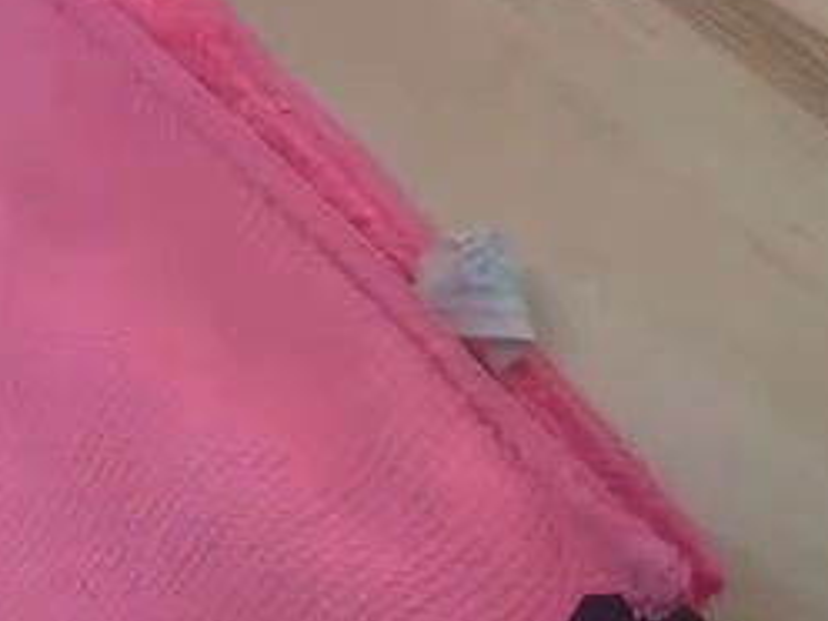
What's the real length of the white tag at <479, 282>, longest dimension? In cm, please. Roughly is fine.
~2 cm

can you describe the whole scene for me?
a pink cloth with a stitched hem fills the left and lower part of the view, with its layers showing along the edge and a small whitish tag sticking out. it rests on a pale, wood-like surface, and a bit of something dark shows at the bottom edge. the image is rather blurry.

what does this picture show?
a close-up of a folded pink cloth with a small pale tag on its edge, lying on a light wooden surface.

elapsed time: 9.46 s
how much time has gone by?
9.46 s have gone by.

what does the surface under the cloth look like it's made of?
it looks like light-coloured wood.

